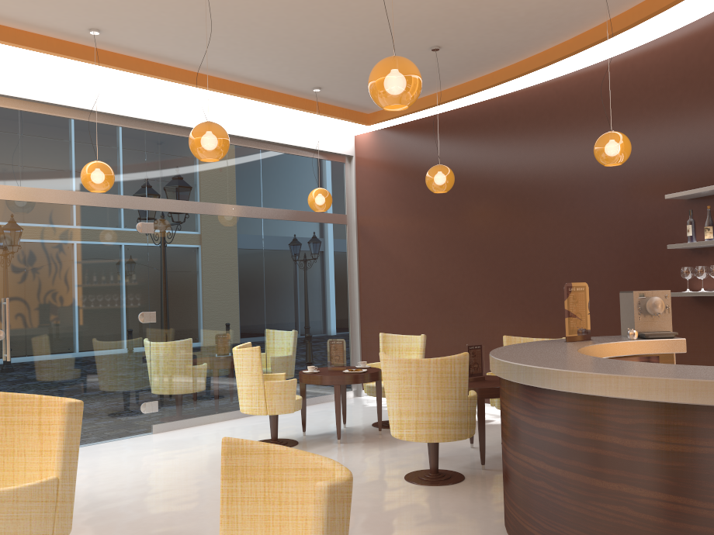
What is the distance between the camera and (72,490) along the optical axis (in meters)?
3.31

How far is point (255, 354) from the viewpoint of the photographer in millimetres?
6537

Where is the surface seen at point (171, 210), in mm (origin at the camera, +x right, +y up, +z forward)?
(-2138, 656, 7892)

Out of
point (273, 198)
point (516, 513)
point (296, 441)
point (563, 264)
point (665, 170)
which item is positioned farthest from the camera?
point (273, 198)

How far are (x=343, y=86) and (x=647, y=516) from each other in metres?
6.48

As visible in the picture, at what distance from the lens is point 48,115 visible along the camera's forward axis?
22.8ft

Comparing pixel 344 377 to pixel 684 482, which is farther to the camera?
pixel 344 377

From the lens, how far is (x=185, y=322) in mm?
7964

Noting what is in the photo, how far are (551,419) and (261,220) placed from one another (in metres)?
6.08

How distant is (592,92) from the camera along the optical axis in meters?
7.24

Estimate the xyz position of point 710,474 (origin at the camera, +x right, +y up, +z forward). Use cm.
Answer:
(140, -82, 274)

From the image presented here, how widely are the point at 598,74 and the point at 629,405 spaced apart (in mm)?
5117

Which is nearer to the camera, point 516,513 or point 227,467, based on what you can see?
point 227,467

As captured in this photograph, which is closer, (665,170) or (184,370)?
(665,170)

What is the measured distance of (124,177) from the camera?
24.6ft

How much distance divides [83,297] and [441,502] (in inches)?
171

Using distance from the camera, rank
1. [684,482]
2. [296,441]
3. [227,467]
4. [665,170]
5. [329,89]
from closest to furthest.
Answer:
[227,467], [684,482], [665,170], [296,441], [329,89]

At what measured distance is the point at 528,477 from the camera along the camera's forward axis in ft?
11.6

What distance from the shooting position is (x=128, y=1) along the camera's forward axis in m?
5.78

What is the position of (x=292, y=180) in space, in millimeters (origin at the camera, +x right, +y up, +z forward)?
(-864, 1176, 9277)

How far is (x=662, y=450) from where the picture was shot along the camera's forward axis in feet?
9.39

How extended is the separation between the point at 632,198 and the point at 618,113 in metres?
0.88

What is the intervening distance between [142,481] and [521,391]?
349 cm
